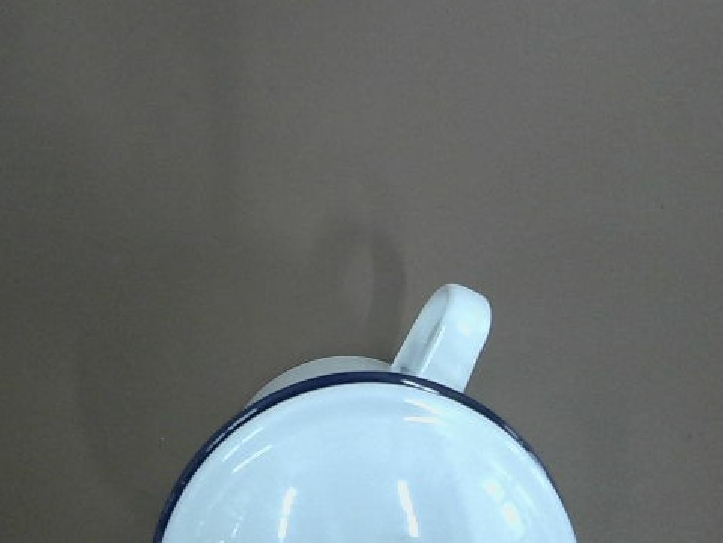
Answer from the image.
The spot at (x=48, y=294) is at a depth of 26.8 centimeters.
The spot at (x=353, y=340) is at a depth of 27.6 centimeters.
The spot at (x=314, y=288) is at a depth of 27.5 centimeters.
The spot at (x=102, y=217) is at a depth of 27.0 centimeters.
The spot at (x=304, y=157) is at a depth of 27.5 centimeters.
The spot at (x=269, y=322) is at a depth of 27.4 centimeters.
